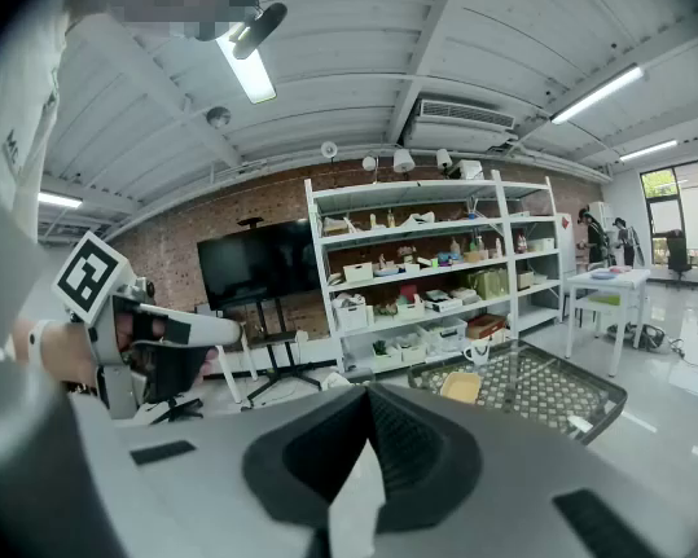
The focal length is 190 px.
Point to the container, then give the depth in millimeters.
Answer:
[464, 387], 581 millimeters

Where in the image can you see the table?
(567, 405)

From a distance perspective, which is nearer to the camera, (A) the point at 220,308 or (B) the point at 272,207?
(A) the point at 220,308

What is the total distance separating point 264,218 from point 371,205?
1304 mm

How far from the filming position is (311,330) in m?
2.359

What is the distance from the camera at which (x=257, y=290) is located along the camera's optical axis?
1.868 metres

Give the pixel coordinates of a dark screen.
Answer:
(257,263)

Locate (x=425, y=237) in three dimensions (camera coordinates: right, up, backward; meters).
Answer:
(0.948, 0.527, -2.312)

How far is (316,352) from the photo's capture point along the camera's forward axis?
2374 millimetres

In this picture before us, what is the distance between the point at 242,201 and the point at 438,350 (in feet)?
9.358

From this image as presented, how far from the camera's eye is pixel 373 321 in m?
1.770

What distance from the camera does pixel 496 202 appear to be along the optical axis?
2309 mm

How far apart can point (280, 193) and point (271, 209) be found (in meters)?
0.223

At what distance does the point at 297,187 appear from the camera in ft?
7.528

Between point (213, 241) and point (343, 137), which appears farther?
point (343, 137)

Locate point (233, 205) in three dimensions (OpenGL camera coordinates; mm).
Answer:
(-1503, 961, -2310)

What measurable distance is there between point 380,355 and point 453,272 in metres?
1.436

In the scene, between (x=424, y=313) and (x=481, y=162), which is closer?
(x=424, y=313)

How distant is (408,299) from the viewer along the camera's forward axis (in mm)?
1900

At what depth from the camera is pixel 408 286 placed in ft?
6.423
